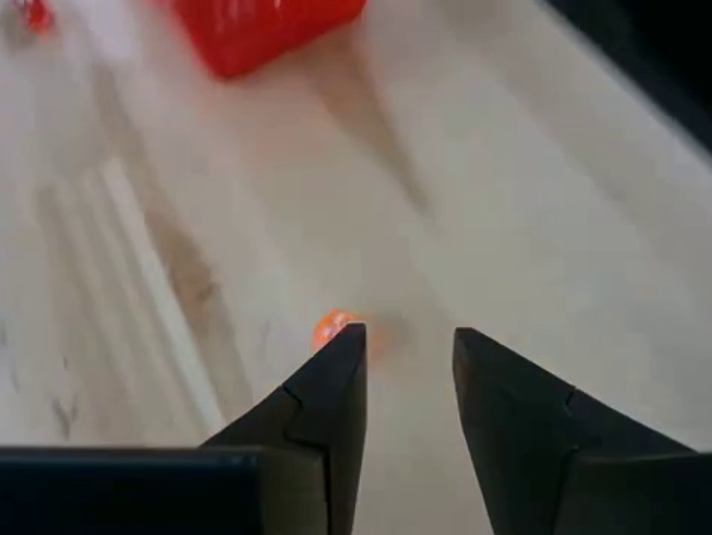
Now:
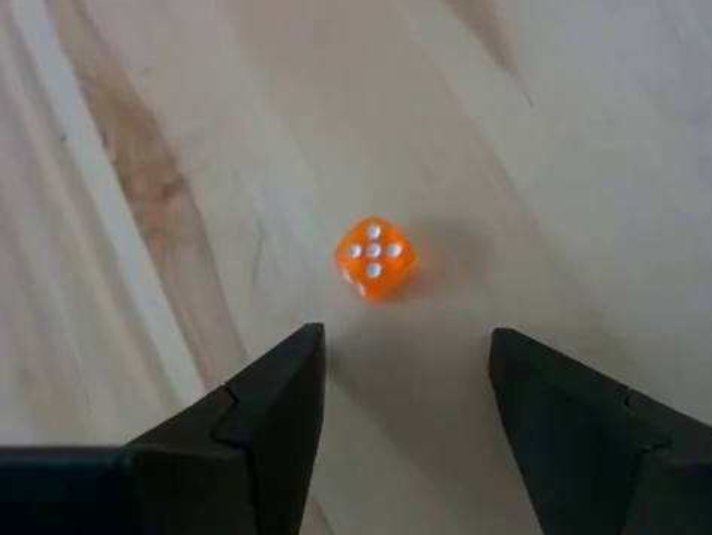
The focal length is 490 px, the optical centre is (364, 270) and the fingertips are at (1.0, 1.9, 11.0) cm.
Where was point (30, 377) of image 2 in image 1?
[107, 418]
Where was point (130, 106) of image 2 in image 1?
[180, 237]
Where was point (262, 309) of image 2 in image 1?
[268, 377]
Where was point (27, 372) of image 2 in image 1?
[105, 414]
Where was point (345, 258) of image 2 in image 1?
[319, 337]
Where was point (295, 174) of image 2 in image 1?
[289, 282]
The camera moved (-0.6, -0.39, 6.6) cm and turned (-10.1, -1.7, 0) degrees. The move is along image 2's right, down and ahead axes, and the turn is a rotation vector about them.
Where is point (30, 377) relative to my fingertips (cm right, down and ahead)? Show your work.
Match in image 1: (107, 418)
Lens distortion: small
With the camera's turn undone = (107, 418) rotated by (10.1, 1.7, 0) degrees = (134, 326)
Parallax in x = 134 - 30 = 104 px
Pixels from centre = 134 - 364 = -230 px
Depth = (focal length × move right - pixels from centre × move ahead) / parallax = (490 × (-0.6) - (-230) × 6.6) / 104 = (-294 - (-1518)) / 104 = 1224 / 104 = 11.8 cm
Right of the camera ≈ -8.2 cm
Down from the camera ≈ 2.6 cm
Offset = (right, down, depth) - fingertips = (-8.2, 2.6, 11.8) - (1.0, 1.9, 11.0) = (-9.2, 0.7, 0.8) cm
Between the fingers? no
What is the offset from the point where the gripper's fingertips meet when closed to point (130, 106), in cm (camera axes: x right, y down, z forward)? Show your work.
Match in image 1: (180, 237)
Lens distortion: small
With the camera's turn undone = (180, 237) rotated by (10.1, 1.7, 0) degrees = (192, 149)
Parallax in x = 192 - 130 = 62 px
Pixels from centre = 192 - 364 = -172 px
Depth = (focal length × move right - pixels from centre × move ahead) / parallax = (490 × (-0.6) - (-172) × 6.6) / 62 = (-294 - (-1135.2)) / 62 = 841.2 / 62 = 13.6 cm
Right of the camera = (x - centre x) × depth / focal length = (130 - 364) × 13.6 / 490 = -6.5 cm
Down from the camera = (y - centre y) × depth / focal length = (106 - 270) × 13.6 / 490 = -4.6 cm
Offset = (right, down, depth) - fingertips = (-6.5, -4.6, 13.6) - (1.0, 1.9, 11.0) = (-7.5, -6.5, 2.6) cm
Between the fingers? no
